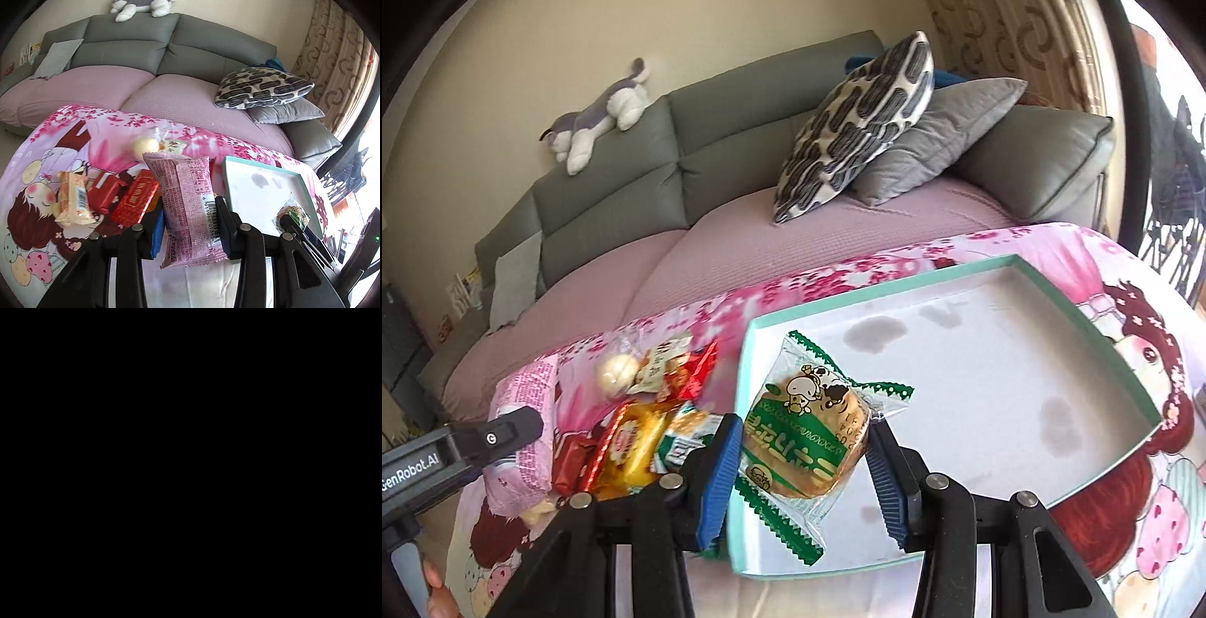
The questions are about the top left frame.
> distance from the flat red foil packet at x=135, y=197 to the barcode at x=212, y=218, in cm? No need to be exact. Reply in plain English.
The distance of the flat red foil packet at x=135, y=197 from the barcode at x=212, y=218 is about 16 cm.
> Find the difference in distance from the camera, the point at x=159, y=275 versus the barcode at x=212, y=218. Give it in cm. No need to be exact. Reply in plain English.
The range offset of the point at x=159, y=275 beyond the barcode at x=212, y=218 is 7 cm.
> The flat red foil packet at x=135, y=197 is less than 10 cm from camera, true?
no
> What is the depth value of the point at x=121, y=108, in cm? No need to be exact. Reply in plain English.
The photo places the point at x=121, y=108 at a depth of 46 cm.
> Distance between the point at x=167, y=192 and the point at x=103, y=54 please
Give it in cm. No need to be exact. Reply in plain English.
In the real scene, the point at x=167, y=192 and the point at x=103, y=54 are separated by 110 cm, point to point.
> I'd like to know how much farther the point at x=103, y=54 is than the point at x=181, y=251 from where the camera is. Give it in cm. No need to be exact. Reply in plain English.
The depth of the point at x=103, y=54 exceeds that of the point at x=181, y=251 by 57 cm.
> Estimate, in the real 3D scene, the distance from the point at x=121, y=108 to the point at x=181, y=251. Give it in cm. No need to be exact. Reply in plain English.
The straight-line distance between the point at x=121, y=108 and the point at x=181, y=251 is 51 cm.
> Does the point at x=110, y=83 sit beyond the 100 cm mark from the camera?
no
